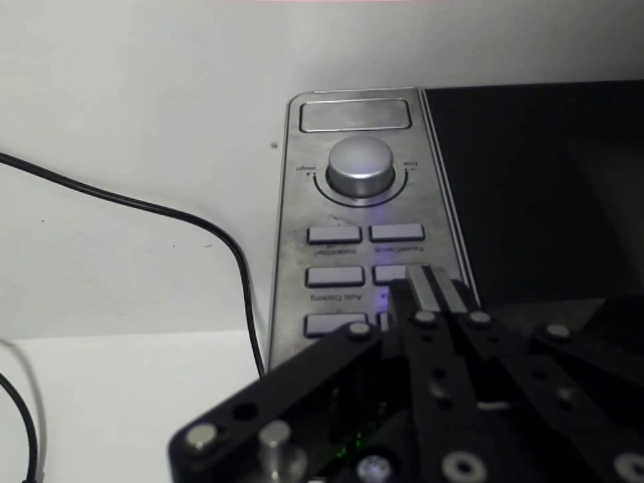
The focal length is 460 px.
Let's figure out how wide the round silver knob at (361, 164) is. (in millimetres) 30 mm
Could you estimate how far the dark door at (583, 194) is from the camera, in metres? 0.211 m
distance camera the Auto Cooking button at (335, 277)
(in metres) 0.183 m
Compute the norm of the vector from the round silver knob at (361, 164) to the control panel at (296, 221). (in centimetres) 4.0 cm
